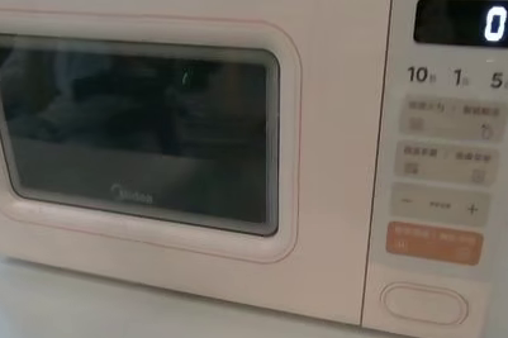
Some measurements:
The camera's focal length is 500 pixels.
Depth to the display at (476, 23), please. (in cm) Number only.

25.1

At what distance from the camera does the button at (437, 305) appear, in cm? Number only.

32.5

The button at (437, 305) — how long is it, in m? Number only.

0.054

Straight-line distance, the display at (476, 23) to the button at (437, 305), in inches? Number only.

6.8

